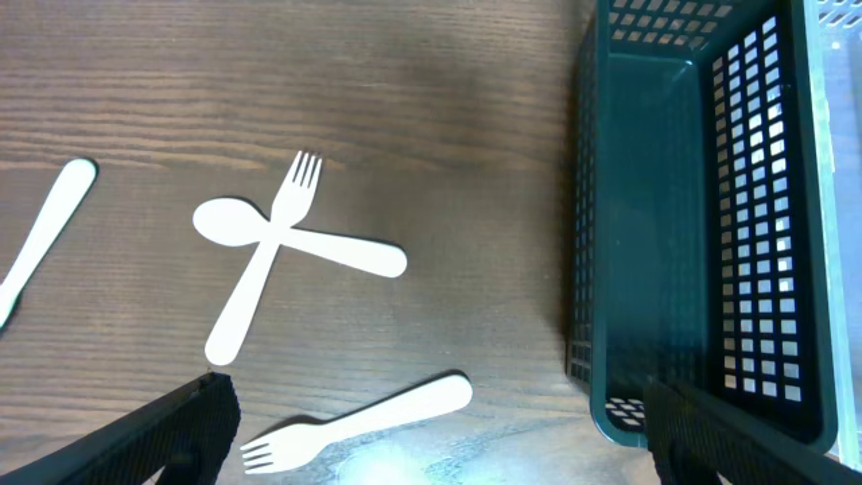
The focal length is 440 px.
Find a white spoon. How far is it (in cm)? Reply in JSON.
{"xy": [232, 224], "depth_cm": 32.0}
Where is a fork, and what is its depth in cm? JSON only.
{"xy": [291, 204], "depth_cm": 32.5}
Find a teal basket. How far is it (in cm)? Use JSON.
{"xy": [702, 307], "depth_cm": 31.8}
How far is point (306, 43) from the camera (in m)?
0.351
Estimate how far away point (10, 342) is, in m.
0.302
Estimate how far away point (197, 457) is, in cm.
8.6
